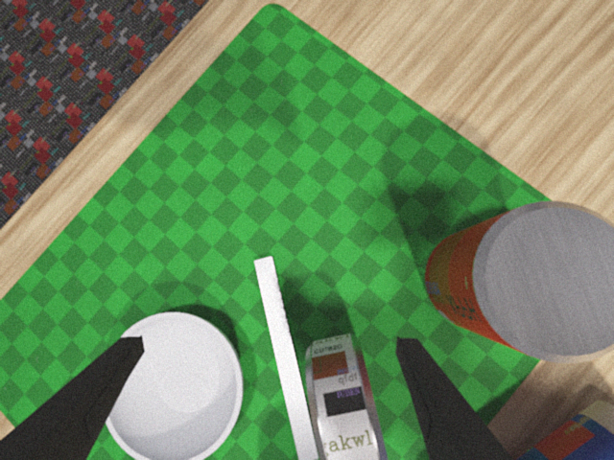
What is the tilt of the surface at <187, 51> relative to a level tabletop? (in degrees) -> Approximately 0 degrees
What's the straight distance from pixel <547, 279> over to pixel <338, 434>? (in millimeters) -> Approximately 126 millimetres
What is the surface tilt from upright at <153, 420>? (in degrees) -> Approximately 51 degrees
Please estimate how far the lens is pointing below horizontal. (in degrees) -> Approximately 80 degrees
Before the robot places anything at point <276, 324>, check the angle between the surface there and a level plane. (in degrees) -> Approximately 0 degrees
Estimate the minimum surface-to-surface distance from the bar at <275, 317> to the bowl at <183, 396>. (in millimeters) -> Approximately 27 millimetres
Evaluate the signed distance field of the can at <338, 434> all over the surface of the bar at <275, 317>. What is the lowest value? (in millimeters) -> Approximately 14 millimetres
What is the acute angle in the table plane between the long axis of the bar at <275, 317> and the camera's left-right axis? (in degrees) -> Approximately 76 degrees
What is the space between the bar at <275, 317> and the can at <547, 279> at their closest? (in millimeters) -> Approximately 108 millimetres
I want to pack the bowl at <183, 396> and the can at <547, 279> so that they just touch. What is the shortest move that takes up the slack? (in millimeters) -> Approximately 144 millimetres
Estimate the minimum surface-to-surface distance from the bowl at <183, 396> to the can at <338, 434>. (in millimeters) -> Approximately 50 millimetres
